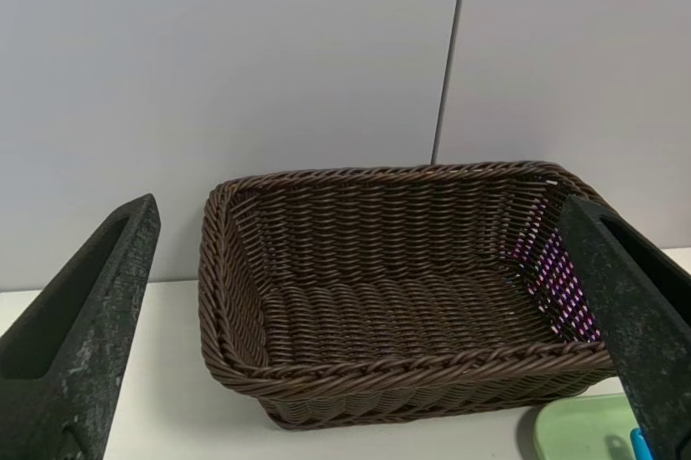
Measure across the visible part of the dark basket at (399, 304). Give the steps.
True size ≈ 18.9 cm
Opposite edges: (397, 169), (410, 420)
Size in pixels = √((410 - 397)² + (420 - 169)²) = 251 px
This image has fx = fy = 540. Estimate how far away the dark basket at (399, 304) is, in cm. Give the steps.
Depth = focal length · true size / size in pixels = 540 · 18.9 / 251 = 40.7 cm
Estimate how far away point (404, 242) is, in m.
0.46
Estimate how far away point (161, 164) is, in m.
0.42
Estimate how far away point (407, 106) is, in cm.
41.3
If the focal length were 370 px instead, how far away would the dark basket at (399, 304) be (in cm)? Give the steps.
Depth = focal length · true size / size in pixels = 370 · 18.9 / 251 = 27.9 cm
